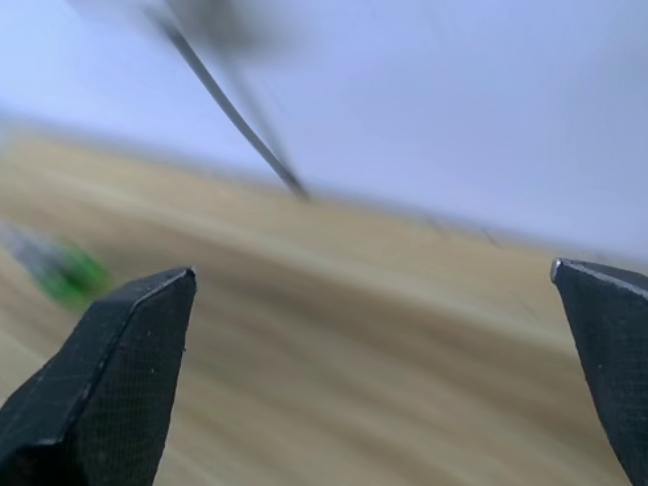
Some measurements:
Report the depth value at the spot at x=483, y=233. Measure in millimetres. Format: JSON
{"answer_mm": 341}
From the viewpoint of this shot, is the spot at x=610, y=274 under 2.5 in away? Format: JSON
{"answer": false}
